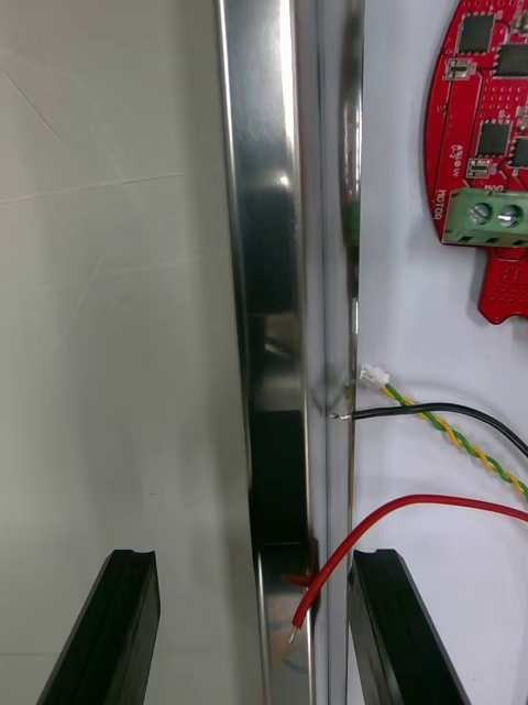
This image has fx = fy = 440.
depth of the surface at (37, 495)
a. 28 mm b. 58 mm c. 117 mm
-> c
Would the surface at (119, 386) be more than 200 mm from the camera in this shot?
a. No b. Yes
-> a
Hey, which is nearer the camera, the surface at (281, 214) or the surface at (105, 55)?
a. the surface at (105, 55) b. the surface at (281, 214)
-> b
How far away from the viewer does the surface at (447, 71) sit?
a. 84 mm b. 45 mm c. 24 mm
-> a
please estimate depth for the surface at (361, 187)
a. 179 mm b. 92 mm c. 350 mm
-> b
In three-dimensional space, how far apart are the surface at (32, 90) and the surface at (119, 386)?
a. 66 mm b. 32 mm
-> a
